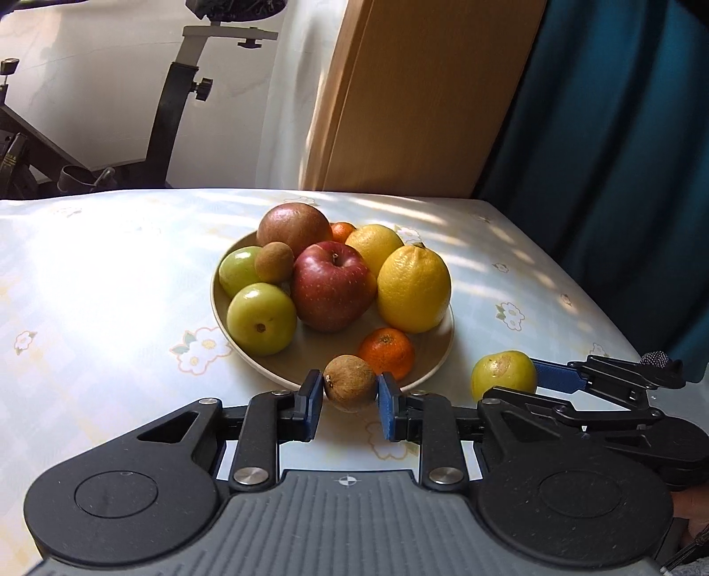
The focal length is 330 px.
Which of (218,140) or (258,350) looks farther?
(218,140)

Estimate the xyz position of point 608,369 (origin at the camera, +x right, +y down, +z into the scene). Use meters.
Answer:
(0.185, 0.050, 0.181)

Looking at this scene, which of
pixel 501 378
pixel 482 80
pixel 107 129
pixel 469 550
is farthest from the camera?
pixel 107 129

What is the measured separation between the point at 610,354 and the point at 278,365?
415 millimetres

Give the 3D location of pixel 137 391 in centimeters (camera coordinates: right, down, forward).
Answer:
(-13.9, 6.0, 17.8)

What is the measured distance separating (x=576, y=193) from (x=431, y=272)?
1.555ft

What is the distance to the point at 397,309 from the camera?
221 millimetres

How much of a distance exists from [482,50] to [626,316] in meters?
0.505

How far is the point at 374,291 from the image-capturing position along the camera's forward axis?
228mm

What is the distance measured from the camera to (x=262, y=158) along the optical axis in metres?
0.920

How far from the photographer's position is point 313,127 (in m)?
0.486

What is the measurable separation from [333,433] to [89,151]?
1073mm

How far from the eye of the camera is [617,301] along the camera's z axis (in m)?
0.445

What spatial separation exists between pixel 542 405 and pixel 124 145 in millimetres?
1115

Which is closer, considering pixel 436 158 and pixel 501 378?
pixel 501 378

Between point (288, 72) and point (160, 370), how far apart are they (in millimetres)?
726

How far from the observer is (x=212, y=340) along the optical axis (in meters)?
0.225

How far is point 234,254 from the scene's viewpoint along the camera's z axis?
9.14 inches

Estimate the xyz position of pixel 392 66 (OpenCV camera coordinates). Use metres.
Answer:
(0.058, -0.323, 0.374)

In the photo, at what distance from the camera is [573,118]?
429 mm

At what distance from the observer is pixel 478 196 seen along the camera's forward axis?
62.2 centimetres

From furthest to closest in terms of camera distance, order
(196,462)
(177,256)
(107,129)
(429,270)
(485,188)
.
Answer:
(107,129), (485,188), (177,256), (429,270), (196,462)

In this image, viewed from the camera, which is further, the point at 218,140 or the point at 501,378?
the point at 218,140
